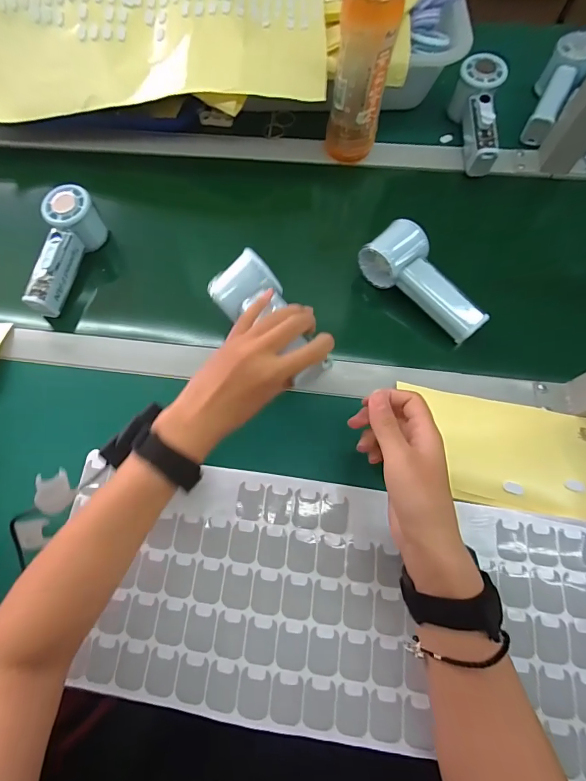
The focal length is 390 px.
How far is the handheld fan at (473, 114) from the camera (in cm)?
52.4
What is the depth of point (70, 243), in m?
0.450
